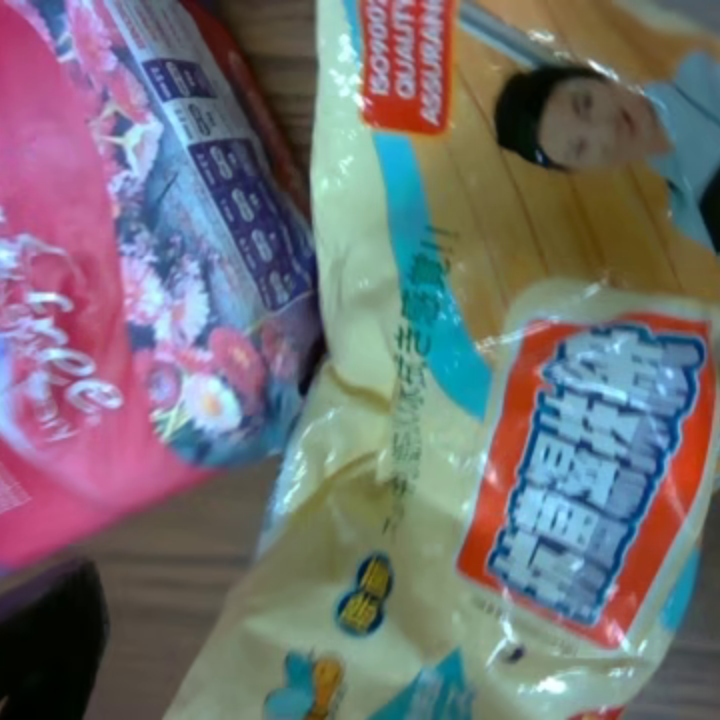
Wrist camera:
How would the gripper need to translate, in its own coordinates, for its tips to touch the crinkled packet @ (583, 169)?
Right by 2.9 cm, then up by 5.5 cm, then forward by 4.2 cm.
